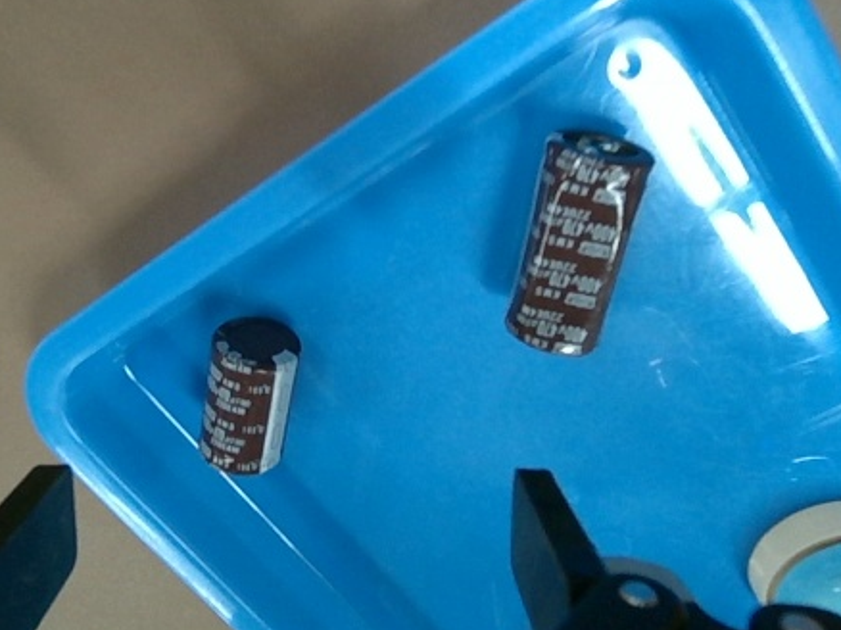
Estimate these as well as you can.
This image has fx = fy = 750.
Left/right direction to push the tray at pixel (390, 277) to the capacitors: left.
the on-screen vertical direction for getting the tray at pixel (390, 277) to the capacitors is down
